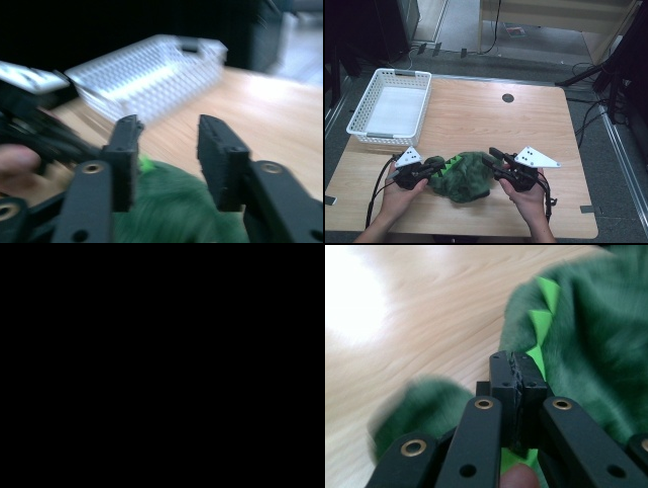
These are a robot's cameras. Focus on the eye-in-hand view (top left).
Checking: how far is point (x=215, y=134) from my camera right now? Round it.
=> 9 centimeters
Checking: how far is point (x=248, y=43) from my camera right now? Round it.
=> 140 centimeters
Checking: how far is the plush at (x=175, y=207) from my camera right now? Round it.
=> 25 centimeters
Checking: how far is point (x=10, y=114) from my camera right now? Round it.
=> 21 centimeters
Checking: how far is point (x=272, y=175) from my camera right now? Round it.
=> 7 centimeters
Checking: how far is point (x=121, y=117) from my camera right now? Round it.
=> 40 centimeters
